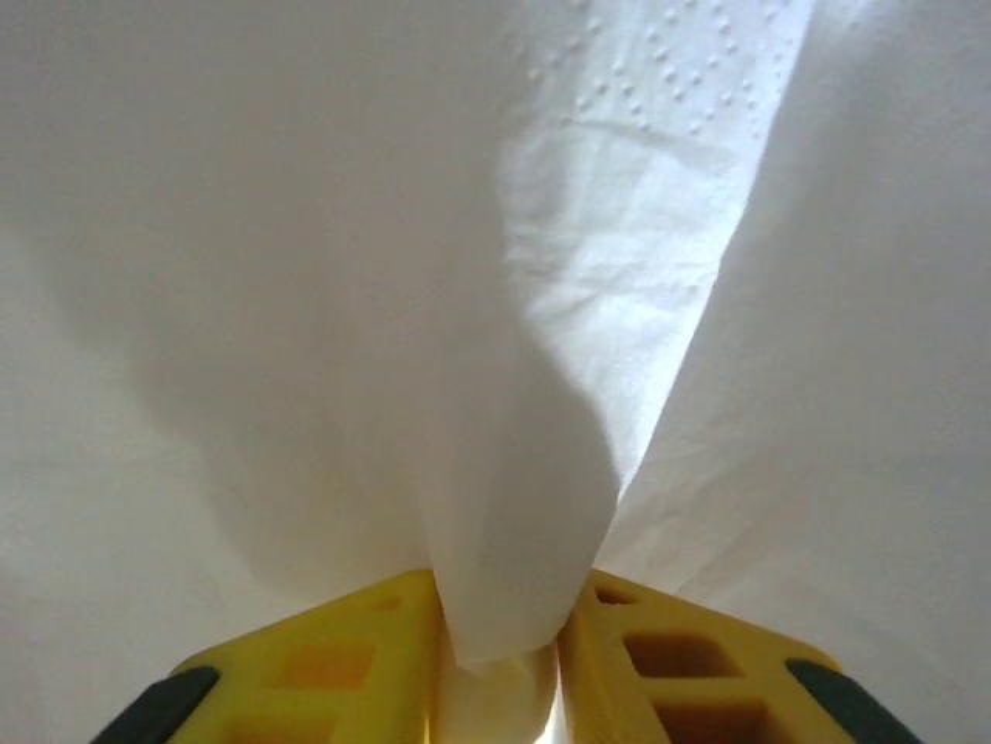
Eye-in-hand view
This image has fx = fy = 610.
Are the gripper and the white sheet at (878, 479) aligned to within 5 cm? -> nope
